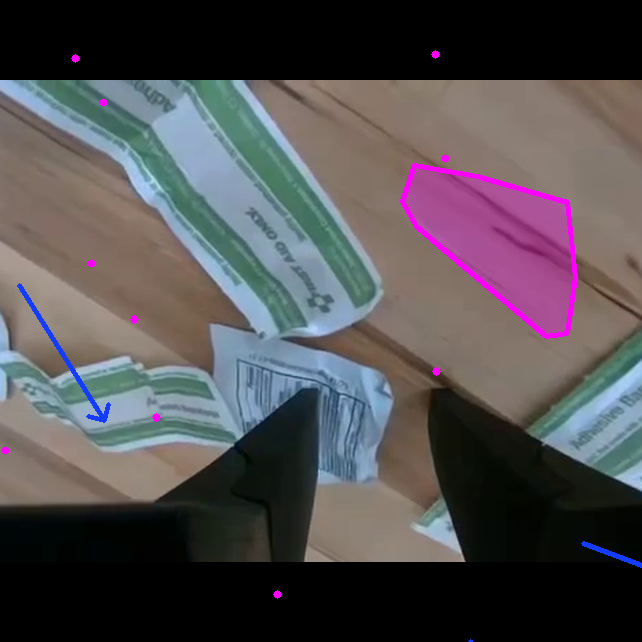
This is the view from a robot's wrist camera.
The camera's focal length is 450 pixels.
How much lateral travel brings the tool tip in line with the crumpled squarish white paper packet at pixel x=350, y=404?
Roughly 0.3 inches to the left.
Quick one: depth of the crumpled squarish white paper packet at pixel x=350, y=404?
4.4 inches, roughly.
